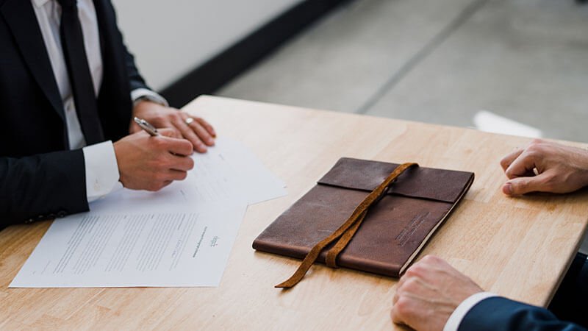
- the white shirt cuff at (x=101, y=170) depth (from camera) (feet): 5.2
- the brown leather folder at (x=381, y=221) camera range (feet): 4.6
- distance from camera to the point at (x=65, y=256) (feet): 4.8
